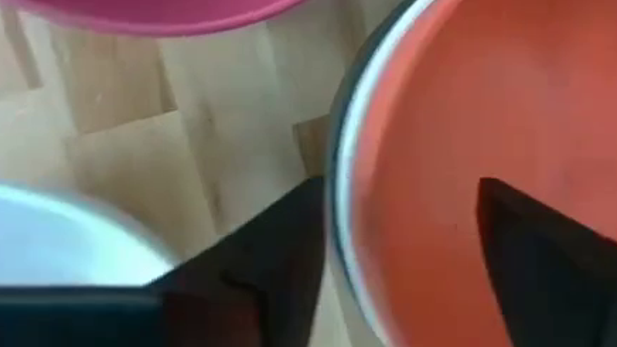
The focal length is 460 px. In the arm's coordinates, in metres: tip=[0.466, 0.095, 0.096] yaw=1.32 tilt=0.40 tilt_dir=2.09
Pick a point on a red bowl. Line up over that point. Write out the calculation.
Red bowl: at (575, 87)
Spot straight below the gripper: (324, 143)
Gap right in the image ≈ 0.125 m
Gap up in the image ≈ 0.026 m
Image right, in the arm's axes = (cos(yaw), sin(yaw)) = (cos(1.32), sin(1.32)) = (0.248, 0.969)
Image up, in the arm's axes = (-sin(yaw), cos(yaw)) = (-0.969, 0.248)
Move = gap right × image right + gap up × image up = 0.125 × (0.248, 0.969) + 0.026 × (-0.969, 0.248) = (0.006, 0.128) m
Goal = tip + move = (0.466, 0.095) + (0.006, 0.128) = (0.472, 0.223) m
Distance to move = √(0.006² + 0.128²) = 0.128 m
Lined up already (within 0.02 m)? 0.128 ≥ 0.02, so no
